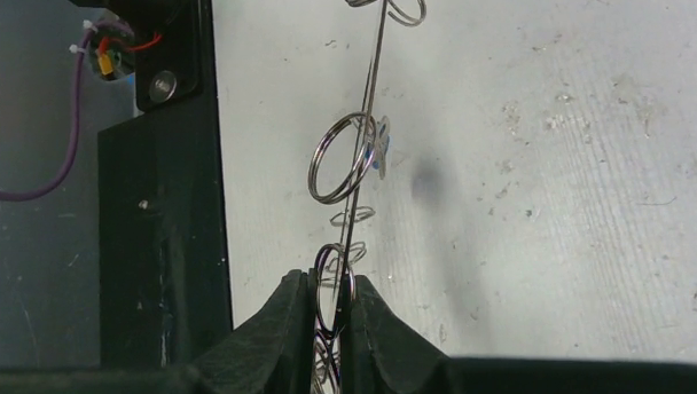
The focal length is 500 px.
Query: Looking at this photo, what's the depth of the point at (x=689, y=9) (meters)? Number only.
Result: 0.303
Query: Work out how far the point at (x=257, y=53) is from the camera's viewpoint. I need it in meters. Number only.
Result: 0.423
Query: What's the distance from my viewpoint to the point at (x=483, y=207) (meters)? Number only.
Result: 0.321
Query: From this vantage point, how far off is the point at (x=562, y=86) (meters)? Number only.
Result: 0.321
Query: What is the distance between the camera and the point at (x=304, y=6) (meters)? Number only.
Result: 0.416
